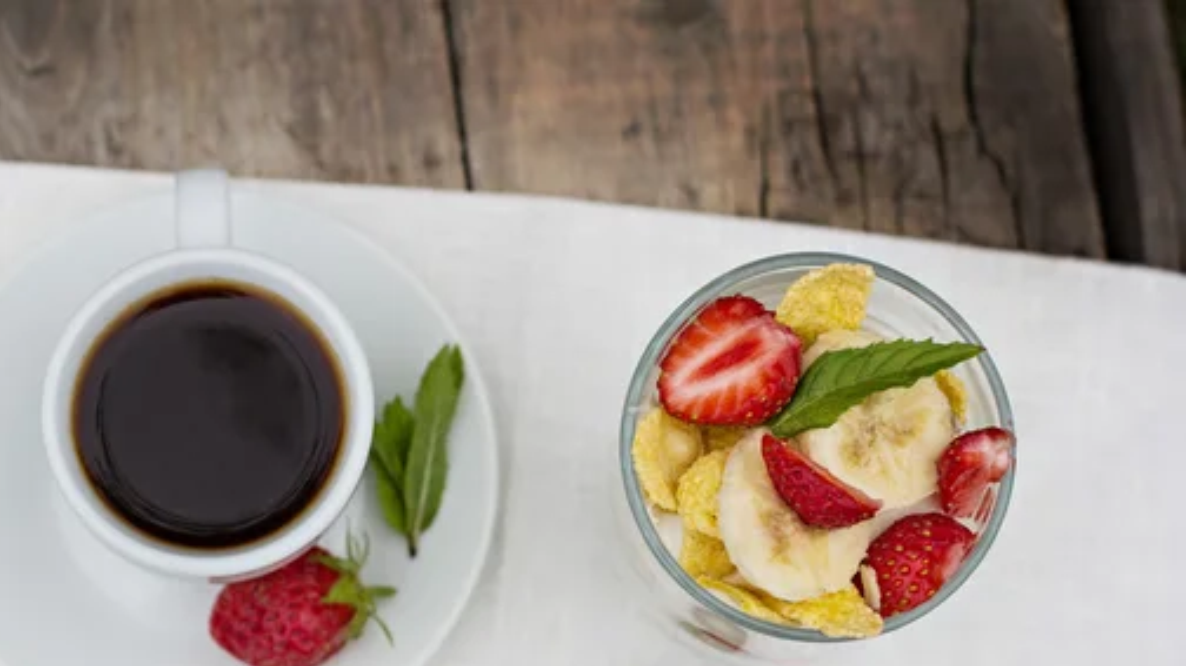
Q1. How long is the whole strawberry located at (297, 610), measured along its longest visible side, in cm?
A1. ~4.5 centimeters

Q2. If you stretched a string from the white saucer located at (130, 613) straight to the mint leaf sprig located at (862, 380), how long would it be, in cm?
A2. ~19.4 centimeters

Q3. Find the true width of the glass tumbler located at (645, 525). (in cm)
A3. ~9.2 centimeters

Q4. Give me a length estimate for the mint leaf sprig located at (862, 380). (in cm)
A4. ~4.9 centimeters

Q5. What does the white coffee cup located at (189, 269) measure across, in cm?
A5. ~7.6 centimeters

Q6. depth of the white saucer located at (130, 613)
(in cm)
A6. ~58.7 centimeters

